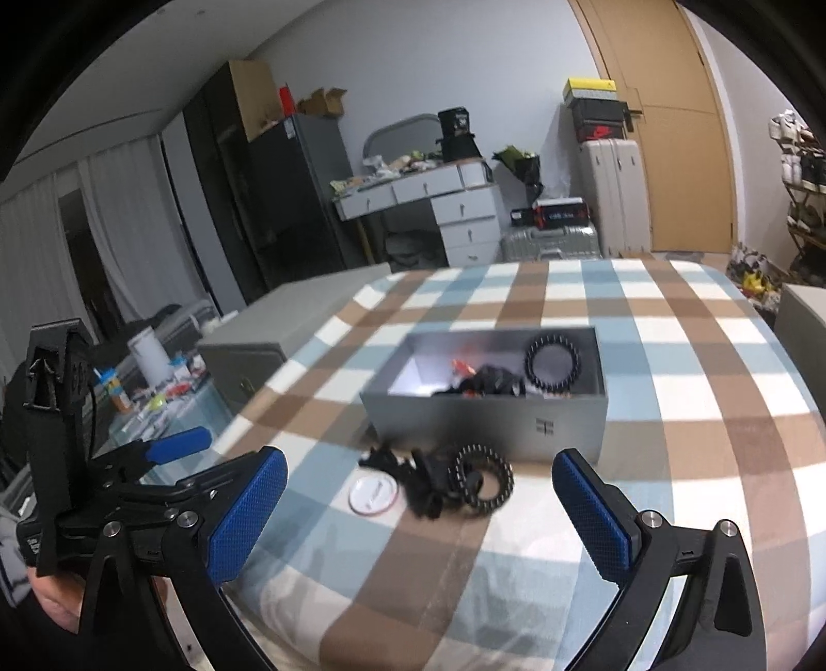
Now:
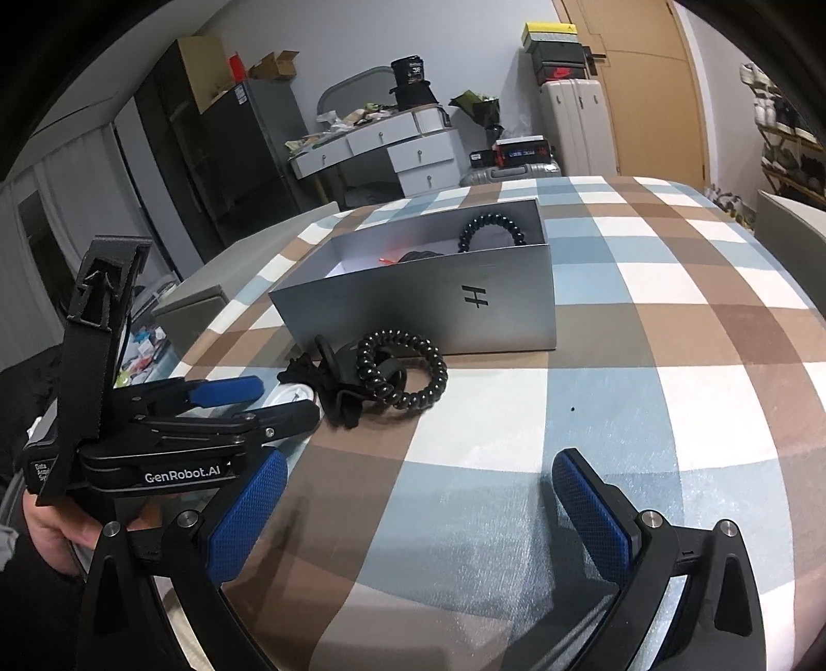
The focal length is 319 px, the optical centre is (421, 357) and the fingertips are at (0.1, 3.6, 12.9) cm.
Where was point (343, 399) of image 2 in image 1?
[433, 499]
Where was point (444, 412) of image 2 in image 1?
[510, 511]
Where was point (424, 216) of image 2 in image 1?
[488, 318]
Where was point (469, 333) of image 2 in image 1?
[532, 447]
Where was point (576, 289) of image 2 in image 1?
[617, 404]
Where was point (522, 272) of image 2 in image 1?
[584, 414]
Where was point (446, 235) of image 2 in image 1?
[513, 347]
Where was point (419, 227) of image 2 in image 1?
[489, 338]
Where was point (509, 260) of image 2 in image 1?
[576, 405]
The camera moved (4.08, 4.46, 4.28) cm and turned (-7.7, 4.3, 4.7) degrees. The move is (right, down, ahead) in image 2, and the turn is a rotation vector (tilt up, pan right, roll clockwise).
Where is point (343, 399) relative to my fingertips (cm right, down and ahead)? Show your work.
Same point in image 1: (433, 499)
Lens distortion: small
Without the rotation = (433, 499) rotated by (7.7, -4.3, -4.7) degrees = (418, 450)
Disparity in x = 418 − 343 = 75 px
Pixels from centre = 418 − 421 = -3 px
Depth = (focal length × move right − pixels from centre × move ahead) ÷ disparity = (319 × 4.08 − (-3) × 4.28) ÷ 75 = (1301.52 − (-12.84)) ÷ 75 = 1314.36 ÷ 75 = 17.5 cm
Right of the camera ≈ -4.4 cm
Down from the camera ≈ 2.4 cm
Offset = (right, down, depth) − fingertips = (-4.4, 2.4, 17.5) − (0.1, 3.6, 12.9) = (-4.5, -1.2, 4.6) cm
Between the fingers? no
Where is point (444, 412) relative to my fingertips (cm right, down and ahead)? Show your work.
Same point in image 1: (510, 511)
Lens distortion: too large to triangulate
Estimated depth ≈ 16.5 cm
Right of the camera = (x − centre x) × depth ÷ focal length = (444 − 421) × 16.5 ÷ 319 = 1.2 cm
Down from the camera = (y − centre y) × depth ÷ focal length = (412 − 357) × 16.5 ÷ 319 = 2.8 cm
Offset = (right, down, depth) − fingertips = (1.2, 2.8, 16.5) − (0.1, 3.6, 12.9) = (1.1, -0.8, 3.6) cm
Between the fingers? no
